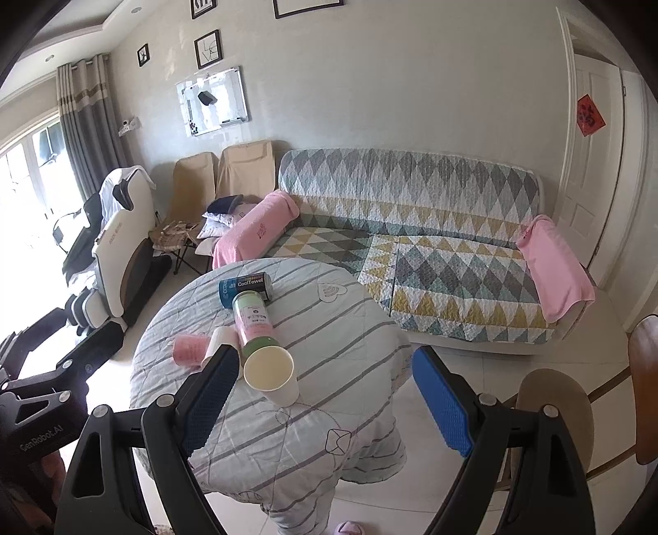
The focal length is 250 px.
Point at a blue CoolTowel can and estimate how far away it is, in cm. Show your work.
Pixel: (259, 283)
Edges: (219, 296), (272, 285)
Apparent size = √((272 - 219)² + (296 - 285)²) = 54 px
Actual size ≈ 12.0 cm
Depth = focal length × actual size / apparent size = 250 × 12.0 / 54 = 55.6 cm
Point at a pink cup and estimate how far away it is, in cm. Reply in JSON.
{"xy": [190, 348], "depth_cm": 41.3}
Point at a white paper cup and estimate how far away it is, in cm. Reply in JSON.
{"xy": [270, 374], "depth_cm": 33.5}
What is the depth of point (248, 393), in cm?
39.4
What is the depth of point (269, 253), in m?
1.348
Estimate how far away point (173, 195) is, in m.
1.928
